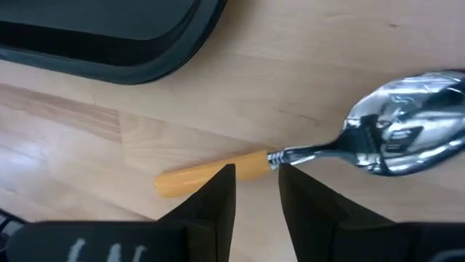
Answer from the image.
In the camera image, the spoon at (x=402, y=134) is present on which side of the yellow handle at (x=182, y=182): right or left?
right
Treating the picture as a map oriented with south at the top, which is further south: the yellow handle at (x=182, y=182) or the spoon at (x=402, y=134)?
the spoon
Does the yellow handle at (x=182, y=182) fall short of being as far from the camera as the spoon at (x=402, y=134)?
no
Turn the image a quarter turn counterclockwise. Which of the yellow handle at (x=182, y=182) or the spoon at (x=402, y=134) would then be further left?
the spoon
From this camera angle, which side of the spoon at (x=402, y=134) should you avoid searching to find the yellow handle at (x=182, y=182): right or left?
right
